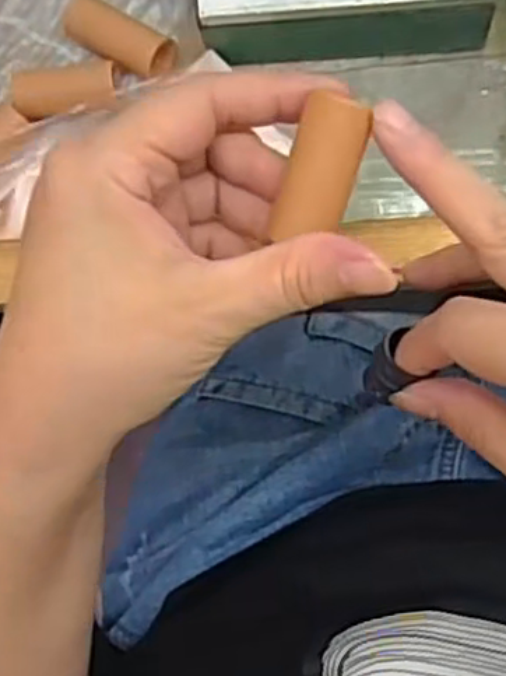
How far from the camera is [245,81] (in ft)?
0.822

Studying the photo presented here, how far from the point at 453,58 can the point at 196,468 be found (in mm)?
236

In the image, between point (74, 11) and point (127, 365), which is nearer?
point (127, 365)

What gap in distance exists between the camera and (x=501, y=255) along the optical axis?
241 mm

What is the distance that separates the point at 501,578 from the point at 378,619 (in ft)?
0.196

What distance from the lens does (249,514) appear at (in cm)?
43.3

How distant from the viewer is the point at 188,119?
0.248 meters

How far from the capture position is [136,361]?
246 mm

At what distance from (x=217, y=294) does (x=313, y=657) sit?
0.135 meters

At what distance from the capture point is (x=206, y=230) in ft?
0.949

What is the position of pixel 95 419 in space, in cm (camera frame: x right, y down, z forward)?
(-4.3, 2.2, 24.9)

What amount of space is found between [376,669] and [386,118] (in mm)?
177

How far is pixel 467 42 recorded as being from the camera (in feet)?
1.278

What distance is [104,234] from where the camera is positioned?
240mm

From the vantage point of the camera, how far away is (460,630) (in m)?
0.306

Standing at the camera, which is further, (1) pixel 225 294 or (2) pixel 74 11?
(2) pixel 74 11

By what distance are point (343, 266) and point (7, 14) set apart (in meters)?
0.260

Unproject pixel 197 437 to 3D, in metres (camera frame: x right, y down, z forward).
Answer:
(-0.028, 0.051, 0.459)

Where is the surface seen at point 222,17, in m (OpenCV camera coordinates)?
(-0.011, -0.129, 0.359)

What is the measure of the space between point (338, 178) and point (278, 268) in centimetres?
3.3
